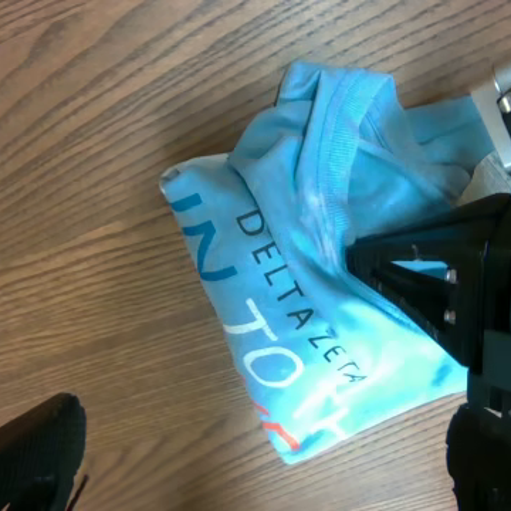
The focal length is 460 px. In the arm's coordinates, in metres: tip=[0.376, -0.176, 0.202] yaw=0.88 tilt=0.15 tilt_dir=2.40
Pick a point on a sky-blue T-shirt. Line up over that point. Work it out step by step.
Sky-blue T-shirt: pixel (283, 213)
Where the gripper would land: (267, 231)
Gap right in the picture ≈ 0.008 m
Gap up in the picture ≈ 0.009 m
Picture right, in the arm's axes = (cos(yaw), sin(yaw)) = (cos(0.88), sin(0.88)) = (0.637, 0.771)
Picture up, in the arm's axes = (-sin(yaw), cos(yaw)) = (-0.771, 0.637)
Move = gap right · picture right + gap up · picture up = 0.008 · (0.637, 0.771) + 0.009 · (-0.771, 0.637) = (-0.002, 0.012) m
Goal = tip + move = (0.376, -0.176) + (-0.002, 0.012) = (0.374, -0.164) m
Distance to move = √((-0.002)² + 0.012²) = 0.012 m
Already lined up (within 0.02 m)? 0.012 < 0.02, so yes
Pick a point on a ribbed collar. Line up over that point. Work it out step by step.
Ribbed collar: pixel (347, 135)
Where the gripper would land: (267, 231)
Gap right in the picture ≈ 0.041 m
Gap up in the picture ≈ 0.047 m
Picture right, in the arm's axes = (cos(yaw), sin(yaw)) = (cos(0.88), sin(0.88)) = (0.637, 0.771)
Picture up, in the arm's axes = (-sin(yaw), cos(yaw)) = (-0.771, 0.637)
Move = gap right · picture right + gap up · picture up = 0.041 · (0.637, 0.771) + 0.047 · (-0.771, 0.637) = (-0.010, 0.062) m
Goal = tip + move = (0.376, -0.176) + (-0.010, 0.062) = (0.366, -0.114) m
Distance to move = √((-0.010)² + 0.062²) = 0.063 m
Already lined up (within 0.02 m)? 0.063 ≥ 0.02, so no
